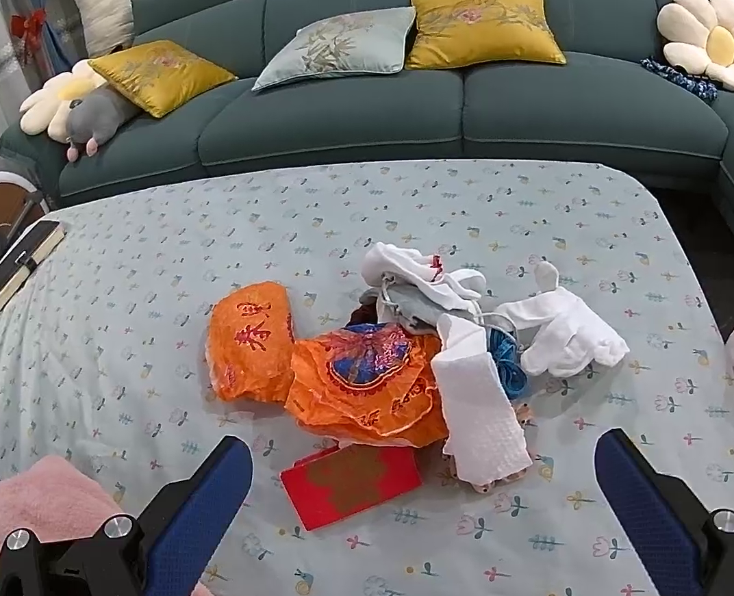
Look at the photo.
Next, the distance between the point at (252,381) and the point at (659,376). Use cm. Number only.
=> 34.8
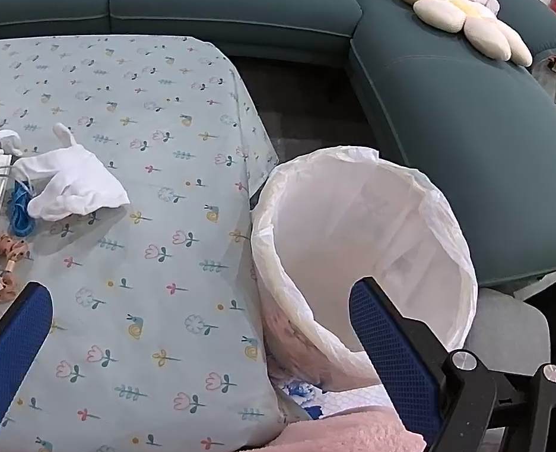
Next, the distance between the point at (86,93) and the point at (218,97). Use cm. Number only.
=> 17.6
